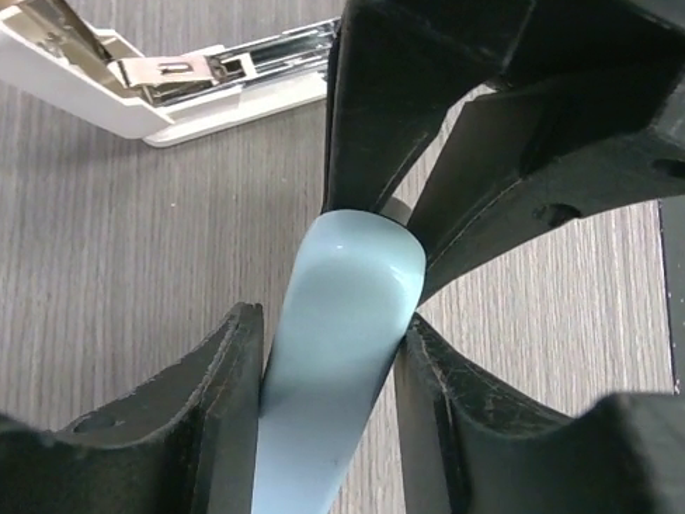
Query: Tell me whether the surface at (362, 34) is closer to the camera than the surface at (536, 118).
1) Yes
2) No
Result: 1
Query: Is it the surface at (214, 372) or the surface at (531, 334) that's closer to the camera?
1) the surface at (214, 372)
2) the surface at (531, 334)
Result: 1
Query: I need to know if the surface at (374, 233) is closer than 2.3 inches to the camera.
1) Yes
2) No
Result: 2
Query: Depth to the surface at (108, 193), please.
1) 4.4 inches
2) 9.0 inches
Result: 2
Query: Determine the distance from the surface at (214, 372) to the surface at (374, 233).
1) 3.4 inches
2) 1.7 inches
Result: 2
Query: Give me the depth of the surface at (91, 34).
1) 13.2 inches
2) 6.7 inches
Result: 2
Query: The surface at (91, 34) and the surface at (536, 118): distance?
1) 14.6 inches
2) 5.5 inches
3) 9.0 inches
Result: 2
